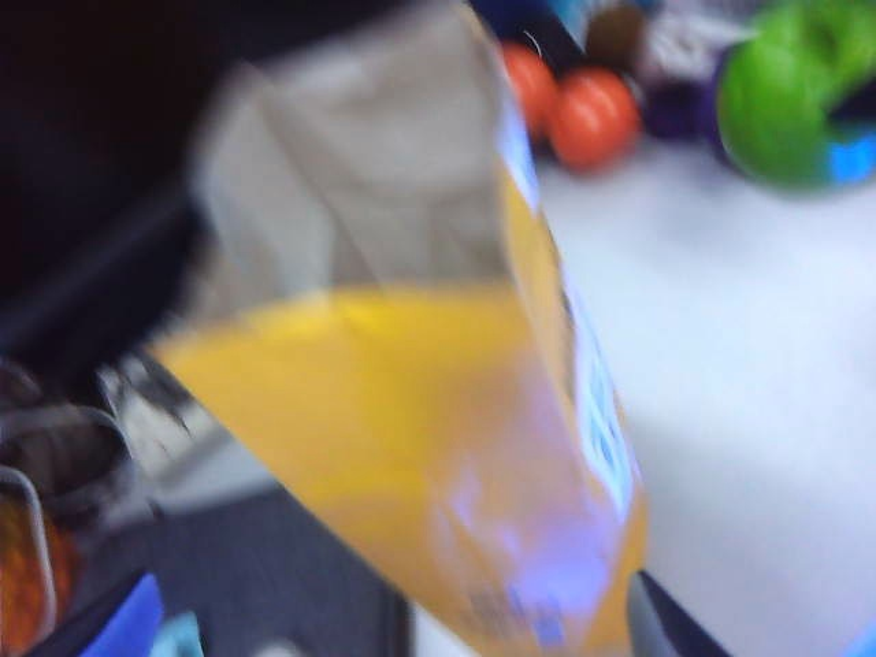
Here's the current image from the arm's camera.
How far do I need to slide sideways to line up with the green apple at [810, 54]? Answer in a sentence.
It comes to 5.6 inches to the right.
the depth at the green apple at [810, 54]? Tell me briefly.
Estimated at 9.2 inches.
